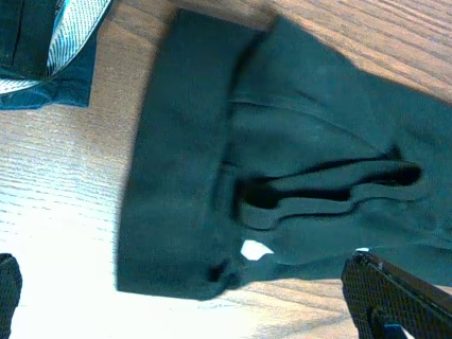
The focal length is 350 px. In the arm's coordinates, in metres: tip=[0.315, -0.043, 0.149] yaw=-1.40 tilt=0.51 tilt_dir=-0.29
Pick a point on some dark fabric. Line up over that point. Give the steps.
Dark fabric: pixel (301, 158)
Going straight down, the gripper lands at: (128, 194)
Error right in the picture ≈ 0.134 m
Error up in the picture ≈ 0.028 m
Picture right, in the arm's axes = (cos(yaw), sin(yaw)) = (cos(-1.40), sin(-1.40)) = (0.170, -0.985)
Picture up, in the arm's axes = (-sin(yaw), cos(yaw)) = (0.985, 0.170)
Move = error right * picture right + error up * picture up = 0.134 * (0.170, -0.985) + 0.028 * (0.985, 0.170) = (0.050, -0.127) m
Goal = tip + move = (0.315, -0.043) + (0.050, -0.127) = (0.365, -0.170) m
Distance to move = sqrt(0.050^2 + (-0.127)^2) = 0.136 m
Lined up already (within 0.02 m)? 0.136 >= 0.02, so no
